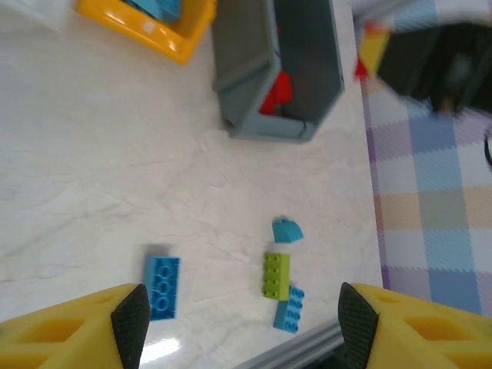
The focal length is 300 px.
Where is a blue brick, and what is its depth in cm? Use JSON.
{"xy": [163, 286], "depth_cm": 31.7}
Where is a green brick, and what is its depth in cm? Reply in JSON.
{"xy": [276, 274], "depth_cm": 42.3}
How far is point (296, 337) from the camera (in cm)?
47.0
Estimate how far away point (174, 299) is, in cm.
31.9
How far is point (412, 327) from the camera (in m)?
0.067
